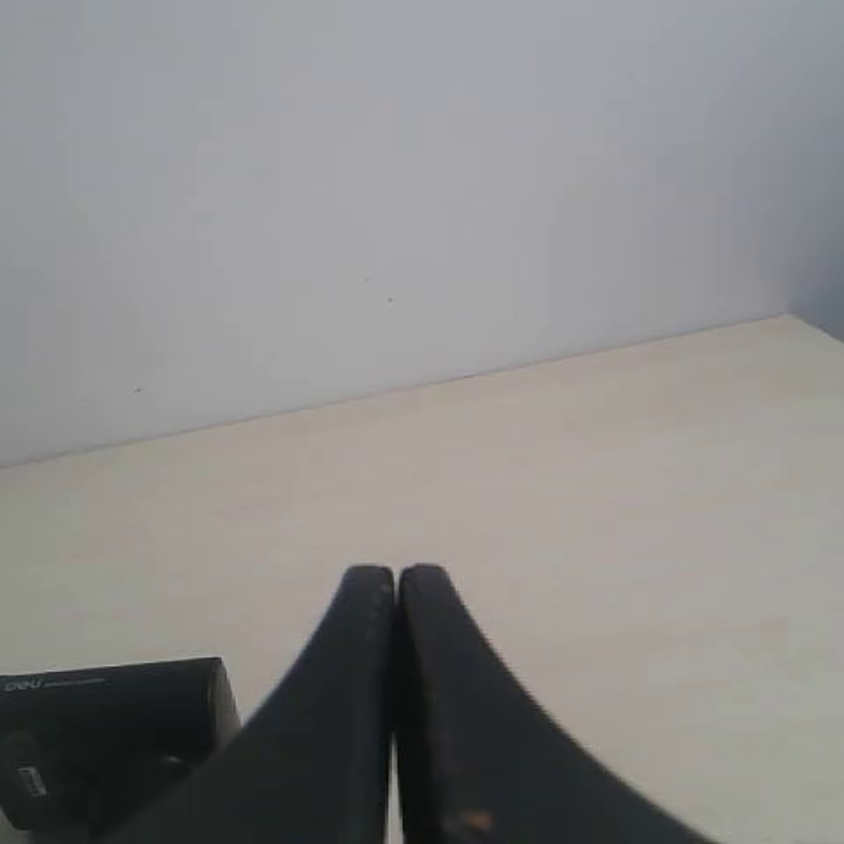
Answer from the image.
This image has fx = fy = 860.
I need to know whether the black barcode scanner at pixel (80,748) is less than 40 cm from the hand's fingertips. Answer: yes
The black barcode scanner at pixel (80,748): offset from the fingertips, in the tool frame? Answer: left by 11.3 cm / down by 16.6 cm / forward by 15.6 cm
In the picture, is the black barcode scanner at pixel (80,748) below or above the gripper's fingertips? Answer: below
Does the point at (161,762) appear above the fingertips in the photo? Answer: no
